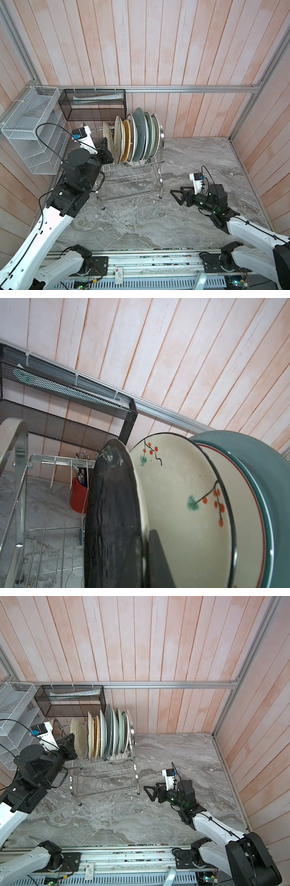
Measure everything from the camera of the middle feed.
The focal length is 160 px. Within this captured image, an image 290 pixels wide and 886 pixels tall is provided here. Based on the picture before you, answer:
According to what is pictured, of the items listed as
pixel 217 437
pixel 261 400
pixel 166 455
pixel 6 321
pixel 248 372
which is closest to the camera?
pixel 166 455

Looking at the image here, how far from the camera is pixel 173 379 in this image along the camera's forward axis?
524mm

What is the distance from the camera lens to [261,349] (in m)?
0.52

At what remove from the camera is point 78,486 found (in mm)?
497

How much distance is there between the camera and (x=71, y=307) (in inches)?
15.72

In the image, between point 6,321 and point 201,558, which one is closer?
point 201,558

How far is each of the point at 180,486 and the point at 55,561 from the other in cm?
43.7

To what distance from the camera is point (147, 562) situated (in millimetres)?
72

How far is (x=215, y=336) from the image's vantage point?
0.48m

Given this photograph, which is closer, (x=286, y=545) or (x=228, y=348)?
(x=286, y=545)

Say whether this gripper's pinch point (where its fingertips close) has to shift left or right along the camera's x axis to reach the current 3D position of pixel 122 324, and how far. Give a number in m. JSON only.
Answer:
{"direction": "left", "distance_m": 0.057}

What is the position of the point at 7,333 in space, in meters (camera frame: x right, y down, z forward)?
(-0.332, -0.247, 0.397)

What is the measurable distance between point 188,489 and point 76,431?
0.48m

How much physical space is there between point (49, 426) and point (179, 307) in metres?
0.50

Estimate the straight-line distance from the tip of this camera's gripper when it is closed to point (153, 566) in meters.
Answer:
0.03

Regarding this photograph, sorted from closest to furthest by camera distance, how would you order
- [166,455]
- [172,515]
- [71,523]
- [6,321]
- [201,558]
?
[201,558], [172,515], [166,455], [6,321], [71,523]

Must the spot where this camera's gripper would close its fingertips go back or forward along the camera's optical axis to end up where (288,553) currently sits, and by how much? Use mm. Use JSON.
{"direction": "forward", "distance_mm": 52}

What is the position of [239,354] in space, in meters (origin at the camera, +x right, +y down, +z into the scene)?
(0.296, -0.259, 0.516)

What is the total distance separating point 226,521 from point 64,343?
508 mm

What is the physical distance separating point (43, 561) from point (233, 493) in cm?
48.1

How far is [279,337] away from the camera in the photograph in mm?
506

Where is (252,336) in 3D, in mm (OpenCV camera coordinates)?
(324, -299, 495)

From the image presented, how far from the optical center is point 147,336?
45.5cm

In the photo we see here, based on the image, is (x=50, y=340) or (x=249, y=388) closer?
(x=50, y=340)

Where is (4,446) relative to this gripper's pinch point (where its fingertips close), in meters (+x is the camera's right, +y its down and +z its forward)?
(-0.106, -0.051, 0.030)

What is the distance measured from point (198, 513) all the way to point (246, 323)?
0.56 meters

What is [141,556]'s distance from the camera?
74 millimetres
